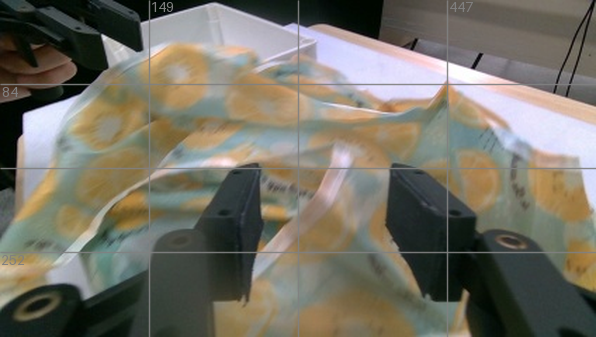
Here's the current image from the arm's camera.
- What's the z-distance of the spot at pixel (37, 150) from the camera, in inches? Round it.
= 15
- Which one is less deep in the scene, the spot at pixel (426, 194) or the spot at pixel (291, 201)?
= spot at pixel (426, 194)
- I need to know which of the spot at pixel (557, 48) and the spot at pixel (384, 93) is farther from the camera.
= spot at pixel (557, 48)
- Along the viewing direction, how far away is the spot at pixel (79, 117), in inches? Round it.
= 7
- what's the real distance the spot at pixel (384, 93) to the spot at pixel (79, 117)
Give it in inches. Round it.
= 13
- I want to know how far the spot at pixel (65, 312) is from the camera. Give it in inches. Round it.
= 2
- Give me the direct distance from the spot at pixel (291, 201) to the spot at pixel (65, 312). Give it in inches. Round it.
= 5
